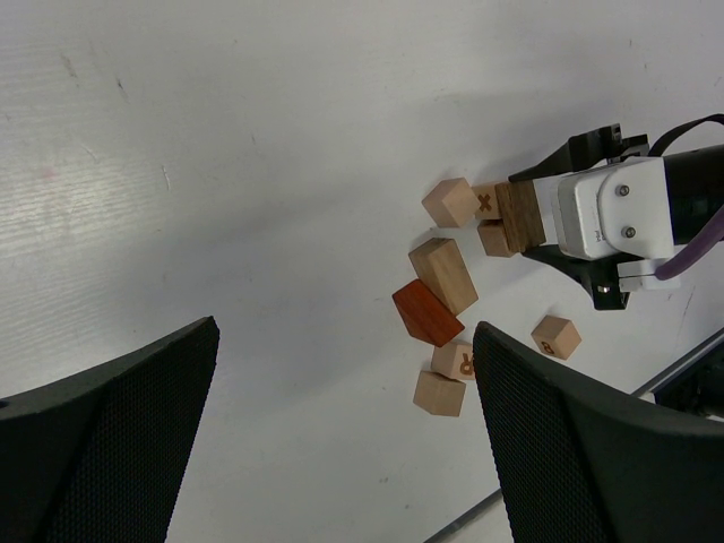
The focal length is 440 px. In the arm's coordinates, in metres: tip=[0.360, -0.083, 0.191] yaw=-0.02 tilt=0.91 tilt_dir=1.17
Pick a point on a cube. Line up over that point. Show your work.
Cube: pixel (438, 395)
Spot straight below the gripper: (241, 283)
Offset right in the picture: about 0.159 m
Offset up in the picture: about -0.097 m
Picture right, in the arm's axes = (cos(yaw), sin(yaw)) = (cos(-0.02), sin(-0.02)) = (1.000, -0.020)
Picture up, in the arm's axes = (-sin(yaw), cos(yaw)) = (0.020, 1.000)
Move = offset right * picture right + offset up * picture up = 0.159 * (1.000, -0.020) + (-0.097) * (0.020, 1.000) = (0.157, -0.100) m
New position = tip + move = (0.360, -0.083) + (0.157, -0.100) = (0.517, -0.183) m
Distance to move = sqrt(0.157^2 + (-0.100)^2) = 0.186 m
Lined up before the move (within 0.02 m)? 0.186 >= 0.02, so no
